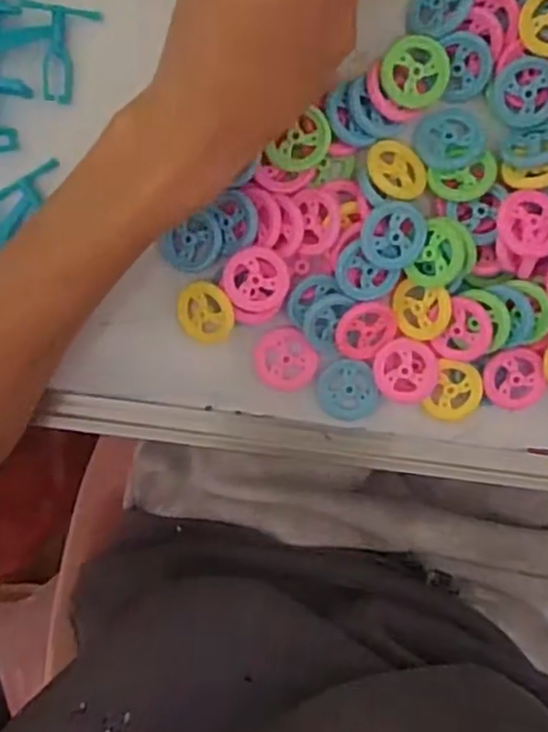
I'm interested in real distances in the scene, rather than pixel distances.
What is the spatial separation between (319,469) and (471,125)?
23.4 cm

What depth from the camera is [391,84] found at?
0.991ft

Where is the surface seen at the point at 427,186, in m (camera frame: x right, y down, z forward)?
(0.069, -0.081, 0.315)

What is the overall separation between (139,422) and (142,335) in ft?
0.17

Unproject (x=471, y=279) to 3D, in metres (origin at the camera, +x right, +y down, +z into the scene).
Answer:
(0.091, -0.040, 0.325)

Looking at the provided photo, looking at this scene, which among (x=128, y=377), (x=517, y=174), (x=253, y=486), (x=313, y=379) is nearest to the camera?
(x=517, y=174)

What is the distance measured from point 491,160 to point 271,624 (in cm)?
28.3

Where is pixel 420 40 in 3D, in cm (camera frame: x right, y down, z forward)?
(6.3, -14.0, 29.6)

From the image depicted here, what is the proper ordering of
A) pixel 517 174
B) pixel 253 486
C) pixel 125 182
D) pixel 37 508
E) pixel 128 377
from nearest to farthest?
1. pixel 125 182
2. pixel 517 174
3. pixel 128 377
4. pixel 253 486
5. pixel 37 508

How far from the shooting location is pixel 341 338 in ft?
1.07

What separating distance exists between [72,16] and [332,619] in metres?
0.35

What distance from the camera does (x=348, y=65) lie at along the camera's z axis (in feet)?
1.05

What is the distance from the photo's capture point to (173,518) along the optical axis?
1.575ft

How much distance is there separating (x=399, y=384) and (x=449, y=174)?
0.10 metres

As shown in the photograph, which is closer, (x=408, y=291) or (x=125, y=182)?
(x=125, y=182)

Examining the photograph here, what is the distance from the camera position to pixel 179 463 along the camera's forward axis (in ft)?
1.50

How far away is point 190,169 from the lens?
0.27 metres

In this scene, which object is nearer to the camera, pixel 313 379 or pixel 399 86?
pixel 399 86

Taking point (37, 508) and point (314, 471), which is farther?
point (37, 508)

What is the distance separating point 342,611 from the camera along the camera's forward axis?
1.429ft

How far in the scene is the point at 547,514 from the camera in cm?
44.2

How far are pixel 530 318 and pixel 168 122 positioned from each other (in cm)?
17.6

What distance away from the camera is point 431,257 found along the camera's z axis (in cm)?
31.0
